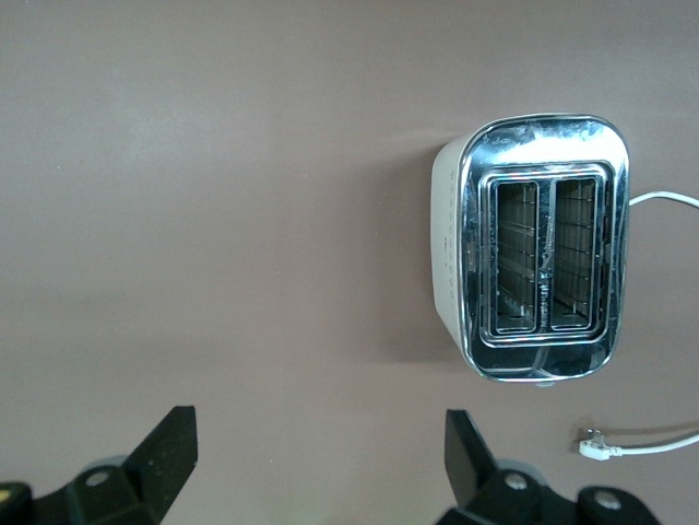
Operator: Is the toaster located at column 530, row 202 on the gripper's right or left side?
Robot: right
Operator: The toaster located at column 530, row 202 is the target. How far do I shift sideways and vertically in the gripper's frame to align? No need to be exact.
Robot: right by 180 millimetres, up by 90 millimetres
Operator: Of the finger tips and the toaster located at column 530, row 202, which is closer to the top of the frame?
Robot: the toaster located at column 530, row 202
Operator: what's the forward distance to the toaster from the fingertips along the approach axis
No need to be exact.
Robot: 241 millimetres
